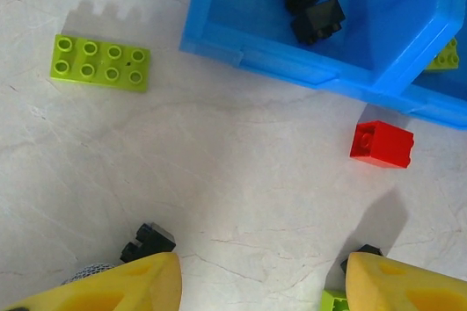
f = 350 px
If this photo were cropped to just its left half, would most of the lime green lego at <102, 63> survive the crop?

Yes

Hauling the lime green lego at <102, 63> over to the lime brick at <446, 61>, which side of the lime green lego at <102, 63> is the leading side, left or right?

Right

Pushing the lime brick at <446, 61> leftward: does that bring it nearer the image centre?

Yes

